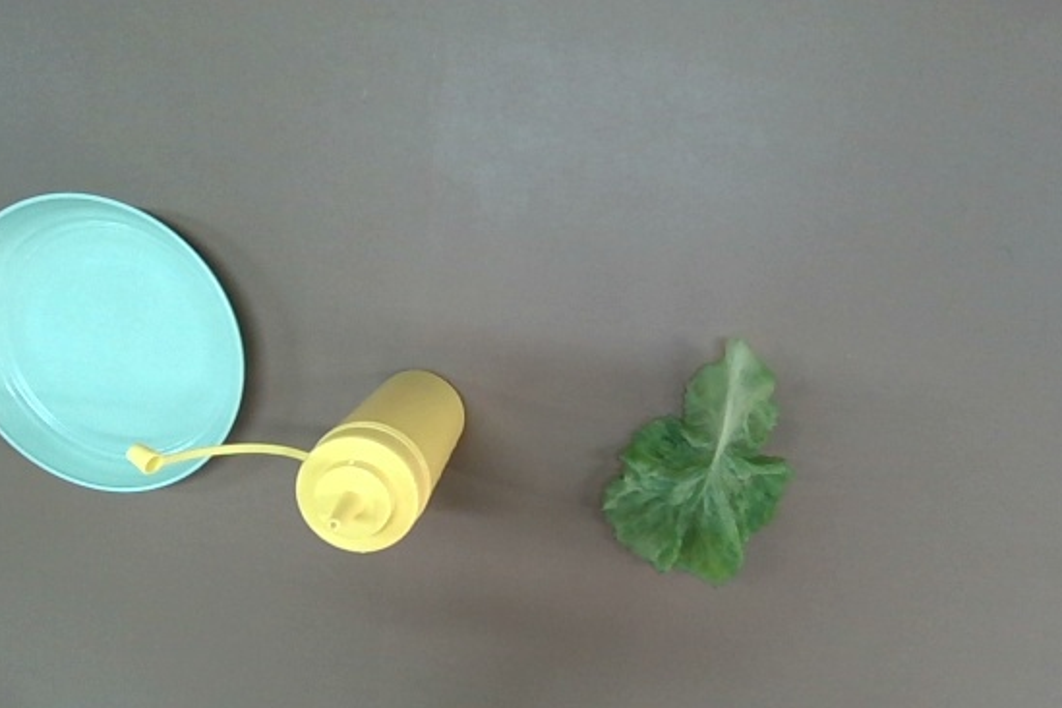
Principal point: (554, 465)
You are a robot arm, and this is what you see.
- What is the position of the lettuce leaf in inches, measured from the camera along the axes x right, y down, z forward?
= 3.8, 0.7, 20.2
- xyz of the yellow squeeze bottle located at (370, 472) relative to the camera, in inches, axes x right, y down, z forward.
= -3.4, 0.1, 14.0
